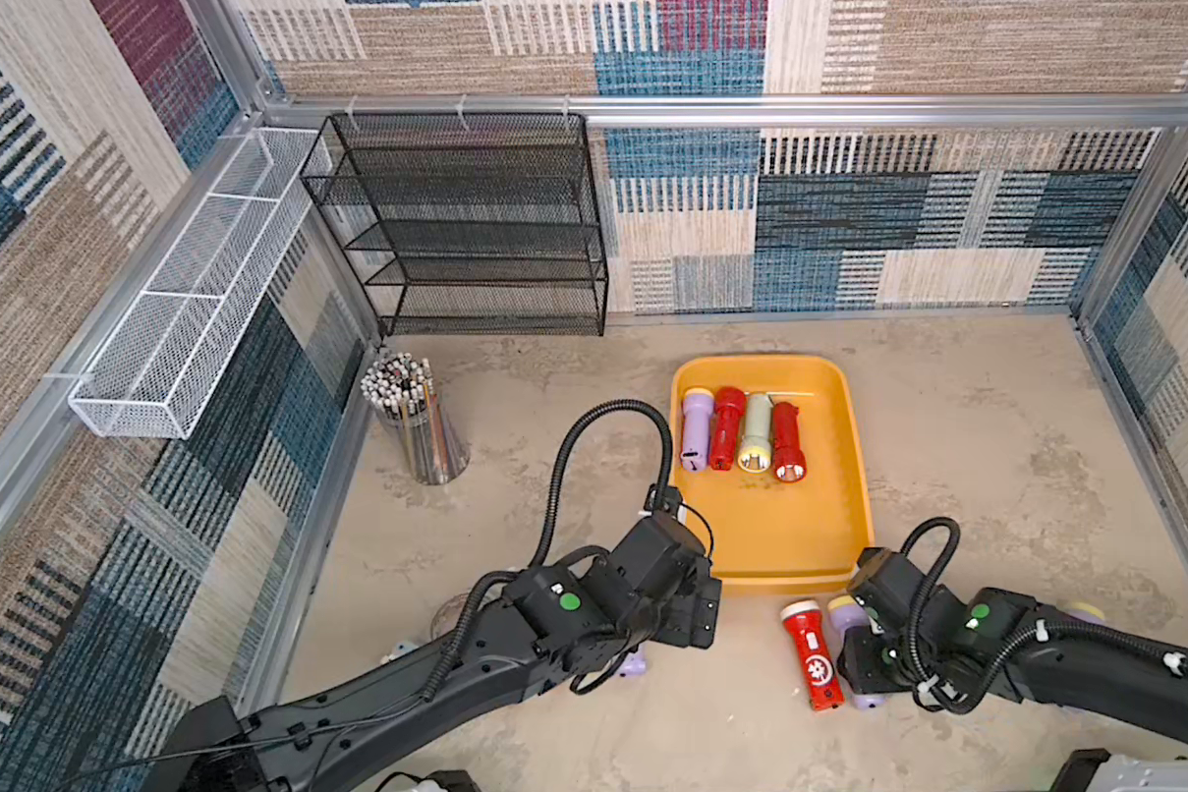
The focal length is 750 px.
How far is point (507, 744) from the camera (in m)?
0.822
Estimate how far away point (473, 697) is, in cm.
50.4
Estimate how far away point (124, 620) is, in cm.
73.4
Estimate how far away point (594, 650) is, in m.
0.561
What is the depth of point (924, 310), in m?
1.262
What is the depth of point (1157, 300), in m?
1.087
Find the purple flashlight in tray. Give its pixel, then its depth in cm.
(698, 452), 101.6 cm
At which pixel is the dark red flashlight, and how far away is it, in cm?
(729, 402), 106.7 cm
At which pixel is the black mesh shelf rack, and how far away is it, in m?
(456, 225), 1.114 m
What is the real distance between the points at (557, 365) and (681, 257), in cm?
25.8
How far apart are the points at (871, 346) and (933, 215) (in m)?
0.219
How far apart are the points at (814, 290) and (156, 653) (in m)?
0.989
